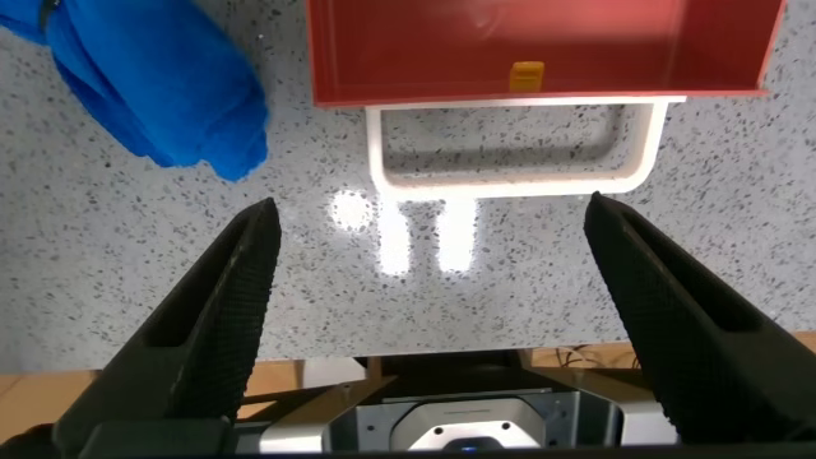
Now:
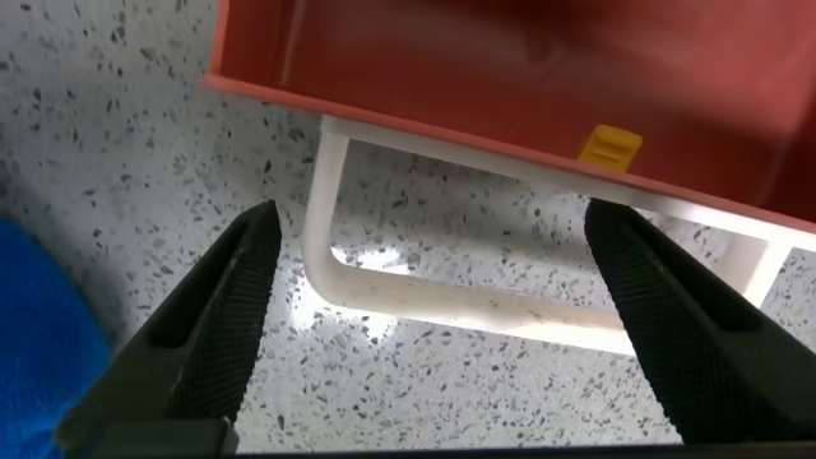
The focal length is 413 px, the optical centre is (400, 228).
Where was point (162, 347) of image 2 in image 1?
on the gripper
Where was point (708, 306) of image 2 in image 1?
on the gripper
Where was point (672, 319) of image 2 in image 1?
on the gripper
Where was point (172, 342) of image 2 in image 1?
on the gripper
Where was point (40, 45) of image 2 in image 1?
out of view
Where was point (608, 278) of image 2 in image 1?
on the gripper
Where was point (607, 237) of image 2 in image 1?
on the gripper
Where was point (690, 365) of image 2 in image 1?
on the gripper
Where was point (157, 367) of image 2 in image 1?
on the gripper
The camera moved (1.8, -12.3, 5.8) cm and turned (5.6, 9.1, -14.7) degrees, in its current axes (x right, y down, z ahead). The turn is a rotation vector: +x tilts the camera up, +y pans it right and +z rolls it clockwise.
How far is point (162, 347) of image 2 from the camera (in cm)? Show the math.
Match in image 1: it moves with the camera, so can't triangulate
Depth ≈ 7.2 cm
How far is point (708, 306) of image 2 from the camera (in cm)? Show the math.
Match in image 1: it moves with the camera, so can't triangulate
Depth ≈ 8.1 cm
